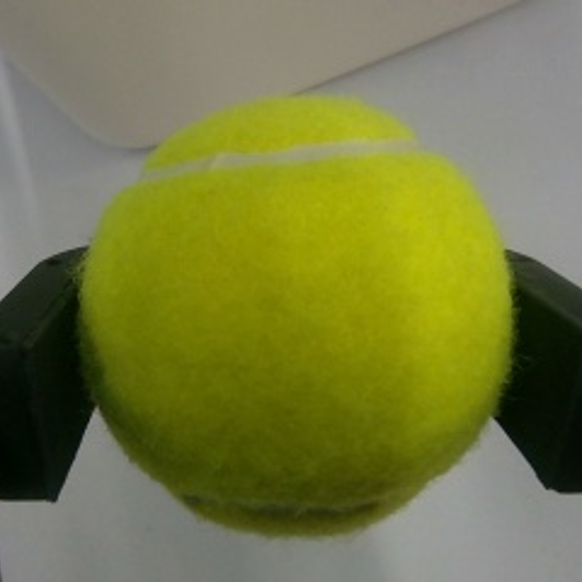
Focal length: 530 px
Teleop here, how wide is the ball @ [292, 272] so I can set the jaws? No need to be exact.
The ball @ [292, 272]: about 6 cm.
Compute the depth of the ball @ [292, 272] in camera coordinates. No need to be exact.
The ball @ [292, 272] sits about 7 cm away.
